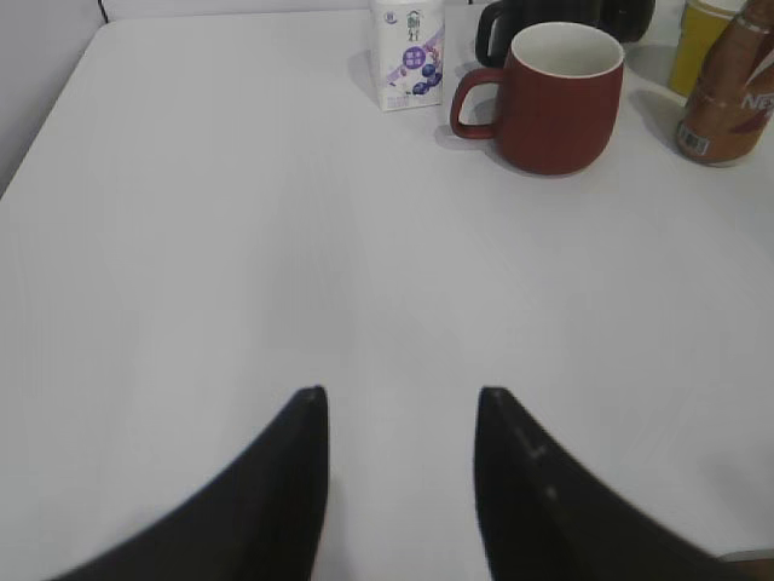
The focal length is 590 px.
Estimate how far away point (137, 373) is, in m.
0.342
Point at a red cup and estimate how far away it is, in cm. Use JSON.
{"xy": [560, 79], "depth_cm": 39.0}
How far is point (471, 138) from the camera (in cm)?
46.9
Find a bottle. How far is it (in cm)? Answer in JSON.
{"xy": [729, 108], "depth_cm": 42.1}
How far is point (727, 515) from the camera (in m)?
0.283
